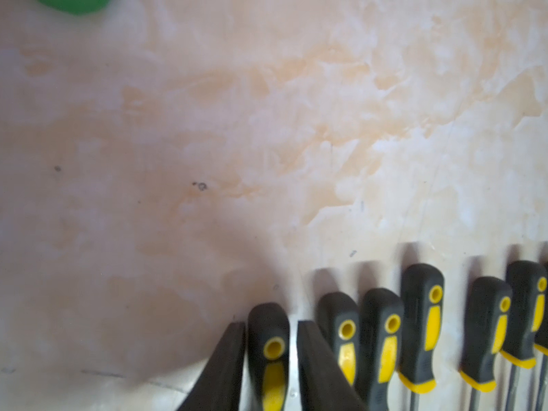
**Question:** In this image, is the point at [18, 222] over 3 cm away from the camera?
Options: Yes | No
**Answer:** Yes

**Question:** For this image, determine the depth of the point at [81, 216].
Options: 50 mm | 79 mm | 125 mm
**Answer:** 79 mm

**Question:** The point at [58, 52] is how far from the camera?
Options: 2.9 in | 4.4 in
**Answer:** 2.9 in

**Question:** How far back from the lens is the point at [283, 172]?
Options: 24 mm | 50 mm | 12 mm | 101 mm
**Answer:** 101 mm

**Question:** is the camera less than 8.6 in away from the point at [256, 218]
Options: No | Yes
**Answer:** Yes

